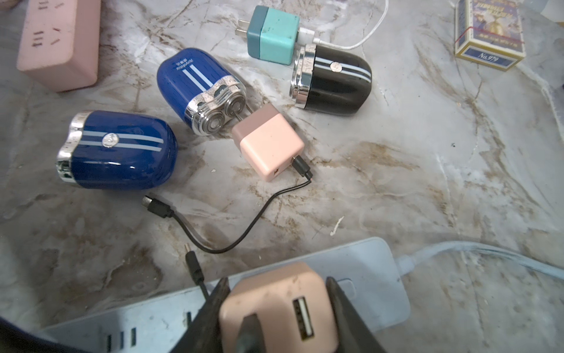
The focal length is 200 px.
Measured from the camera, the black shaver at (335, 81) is 166 mm away.
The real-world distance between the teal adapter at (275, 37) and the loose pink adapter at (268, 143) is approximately 105 mm.
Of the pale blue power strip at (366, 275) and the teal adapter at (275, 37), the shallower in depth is the pale blue power strip.
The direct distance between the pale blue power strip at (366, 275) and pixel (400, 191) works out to 75 mm.
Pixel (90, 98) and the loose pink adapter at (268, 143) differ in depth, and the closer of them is the loose pink adapter at (268, 143).
